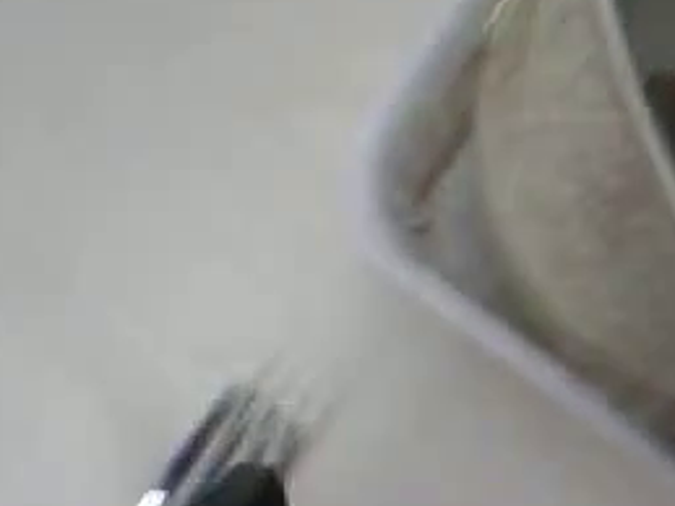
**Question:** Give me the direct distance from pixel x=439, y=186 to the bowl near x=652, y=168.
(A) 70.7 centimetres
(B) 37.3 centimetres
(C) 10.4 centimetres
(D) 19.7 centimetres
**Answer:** C

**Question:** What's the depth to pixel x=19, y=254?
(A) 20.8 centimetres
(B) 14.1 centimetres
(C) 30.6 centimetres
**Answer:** C

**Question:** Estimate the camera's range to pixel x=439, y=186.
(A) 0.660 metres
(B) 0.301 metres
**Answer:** B

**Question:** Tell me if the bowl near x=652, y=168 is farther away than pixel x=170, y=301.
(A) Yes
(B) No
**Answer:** B

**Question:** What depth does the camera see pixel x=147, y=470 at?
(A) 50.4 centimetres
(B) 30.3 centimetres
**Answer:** B

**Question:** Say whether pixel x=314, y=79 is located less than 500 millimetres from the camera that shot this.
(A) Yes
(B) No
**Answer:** A

